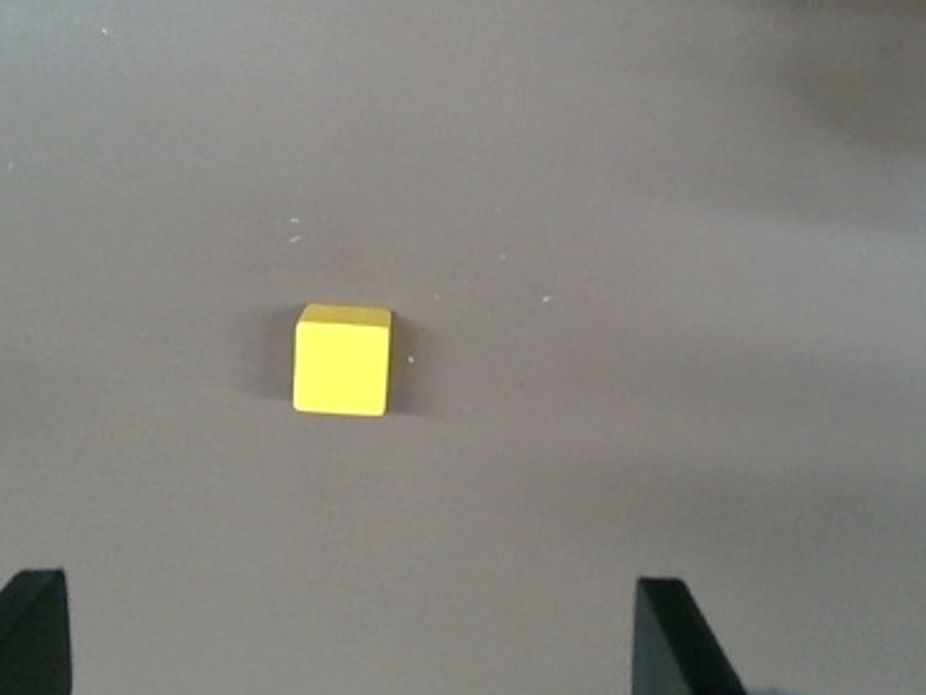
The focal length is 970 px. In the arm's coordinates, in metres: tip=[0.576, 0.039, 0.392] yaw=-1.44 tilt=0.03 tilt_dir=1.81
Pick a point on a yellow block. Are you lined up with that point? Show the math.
Yellow block: at (344, 340)
Going straight down, the gripper lands at: (422, 272)
Error right in the picture: about -0.040 m
Error up in the picture: about -0.028 m
Picture right, in the arm's axes = (cos(yaw), sin(yaw)) = (cos(-1.44), sin(-1.44)) = (0.130, -0.991)
Picture up, in the arm's axes = (-sin(yaw), cos(yaw)) = (0.991, 0.130)
Move = error right * picture right + error up * picture up = -0.040 * (0.130, -0.991) + (-0.028) * (0.991, 0.130) = (-0.033, 0.036) m
New position = tip + move = (0.576, 0.039) + (-0.033, 0.036) = (0.543, 0.075) m
Distance to move = sqrt((-0.033)^2 + 0.036^2) = 0.049 m
Lined up (within 0.02 m)? 0.049 >= 0.02, so no
